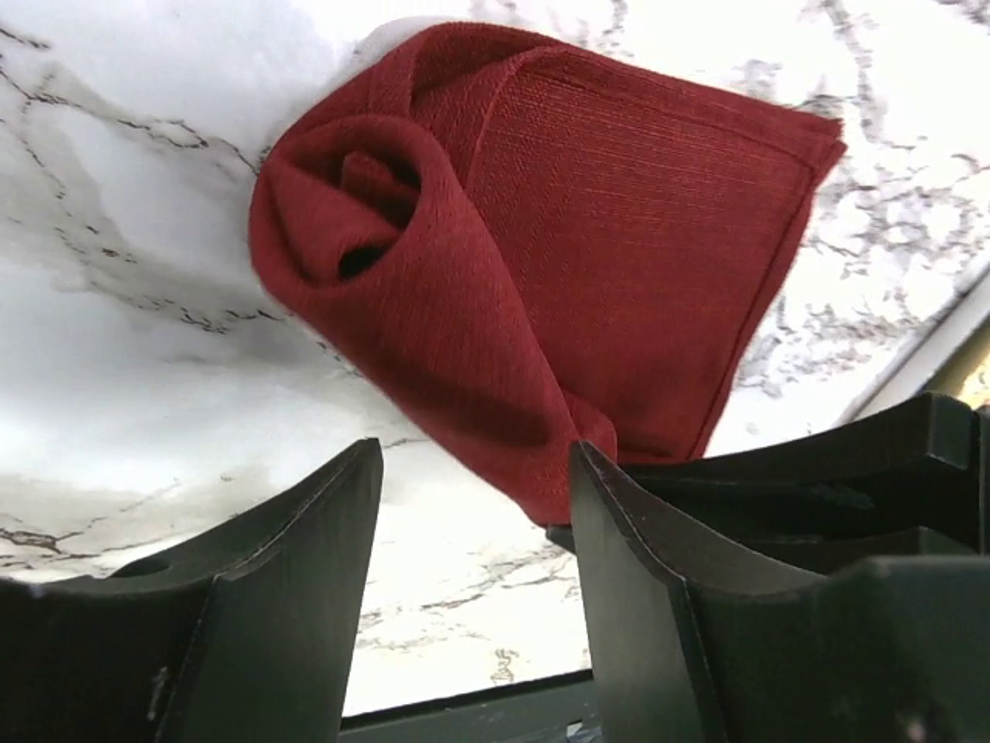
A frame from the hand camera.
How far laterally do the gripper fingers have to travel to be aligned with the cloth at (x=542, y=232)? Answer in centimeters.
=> 1.9 centimeters to the right
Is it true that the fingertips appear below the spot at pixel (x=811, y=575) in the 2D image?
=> no
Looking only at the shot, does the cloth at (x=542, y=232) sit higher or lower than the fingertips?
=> higher
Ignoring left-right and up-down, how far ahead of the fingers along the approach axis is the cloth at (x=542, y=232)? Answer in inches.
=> 2.6 inches
